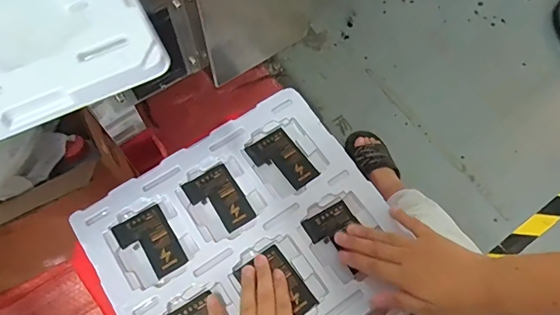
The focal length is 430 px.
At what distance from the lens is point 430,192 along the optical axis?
1061 millimetres

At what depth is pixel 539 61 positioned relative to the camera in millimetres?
1213

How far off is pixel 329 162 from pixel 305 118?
6.6 centimetres

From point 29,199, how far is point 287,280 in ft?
1.53

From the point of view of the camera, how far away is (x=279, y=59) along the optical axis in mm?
1183

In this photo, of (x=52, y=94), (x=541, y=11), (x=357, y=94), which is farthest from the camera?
(x=541, y=11)

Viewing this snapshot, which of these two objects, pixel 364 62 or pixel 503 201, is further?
pixel 364 62

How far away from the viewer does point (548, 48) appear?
122.5 centimetres

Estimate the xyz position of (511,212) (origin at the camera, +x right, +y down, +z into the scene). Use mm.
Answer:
(569, 135, 1042)

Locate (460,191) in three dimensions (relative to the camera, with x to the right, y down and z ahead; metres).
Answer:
(0.449, 0.085, 1.056)

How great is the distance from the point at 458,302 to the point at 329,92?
82.8 cm

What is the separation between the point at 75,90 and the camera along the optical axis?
24.0 cm

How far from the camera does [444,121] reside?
112.7 centimetres

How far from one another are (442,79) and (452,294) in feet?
2.95

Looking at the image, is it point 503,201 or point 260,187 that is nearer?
point 260,187

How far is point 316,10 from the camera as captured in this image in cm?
125.9

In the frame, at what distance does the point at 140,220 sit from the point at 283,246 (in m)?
0.17

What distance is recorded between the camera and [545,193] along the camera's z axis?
3.493 ft

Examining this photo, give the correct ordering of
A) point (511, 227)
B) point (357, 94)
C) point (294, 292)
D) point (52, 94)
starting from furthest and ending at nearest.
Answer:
1. point (357, 94)
2. point (511, 227)
3. point (294, 292)
4. point (52, 94)

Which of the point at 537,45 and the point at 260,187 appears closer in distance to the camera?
the point at 260,187

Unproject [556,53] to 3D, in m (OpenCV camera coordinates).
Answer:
(0.792, -0.297, 1.215)

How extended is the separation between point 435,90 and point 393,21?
0.835ft

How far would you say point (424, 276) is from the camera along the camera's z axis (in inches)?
16.29
